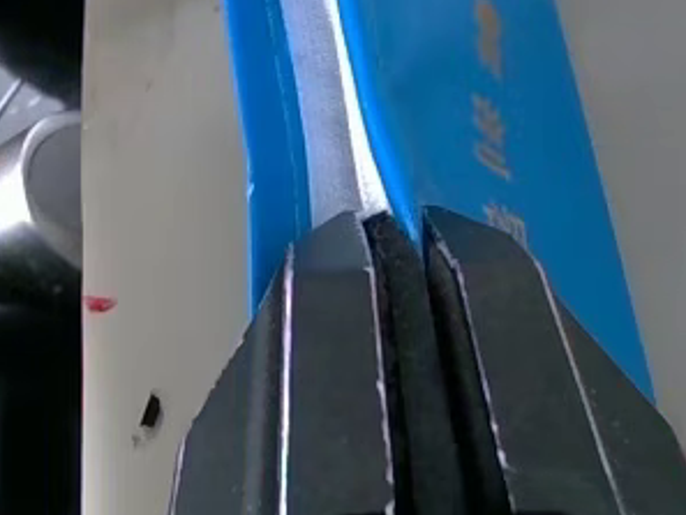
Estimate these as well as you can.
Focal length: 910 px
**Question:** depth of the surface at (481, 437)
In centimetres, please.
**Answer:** 6.3 centimetres

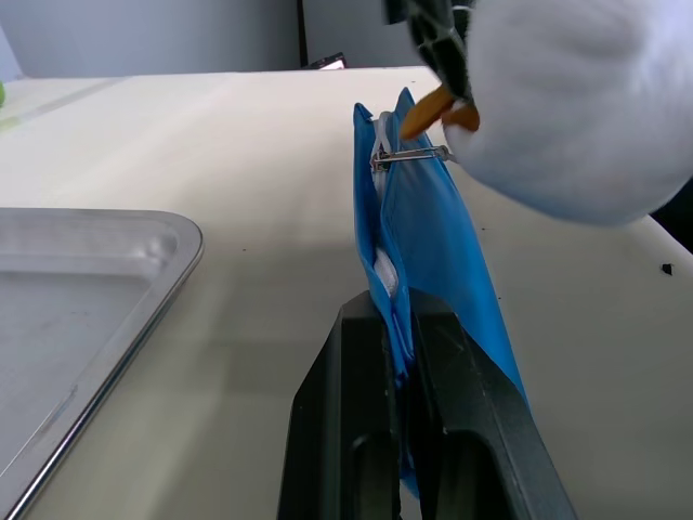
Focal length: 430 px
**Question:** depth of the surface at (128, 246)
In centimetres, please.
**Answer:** 23.8 centimetres

